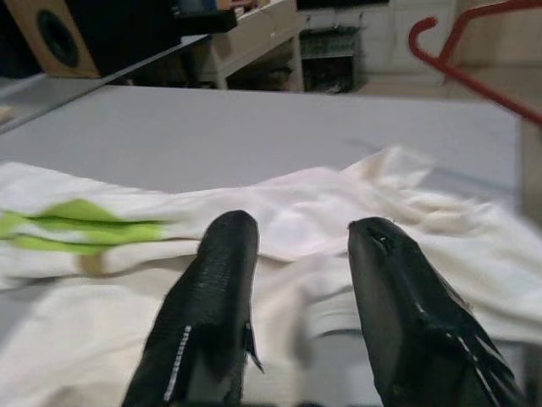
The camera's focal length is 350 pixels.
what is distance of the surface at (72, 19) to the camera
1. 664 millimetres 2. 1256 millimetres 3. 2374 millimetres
1. 664 millimetres
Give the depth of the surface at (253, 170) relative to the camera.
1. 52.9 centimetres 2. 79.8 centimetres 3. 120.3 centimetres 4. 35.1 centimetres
4. 35.1 centimetres
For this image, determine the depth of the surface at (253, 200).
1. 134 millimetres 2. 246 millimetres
2. 246 millimetres
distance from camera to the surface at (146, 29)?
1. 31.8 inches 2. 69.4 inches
1. 31.8 inches
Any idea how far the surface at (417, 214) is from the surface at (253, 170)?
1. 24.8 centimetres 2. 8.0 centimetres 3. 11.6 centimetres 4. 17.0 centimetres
4. 17.0 centimetres
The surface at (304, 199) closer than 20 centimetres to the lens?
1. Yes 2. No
2. No
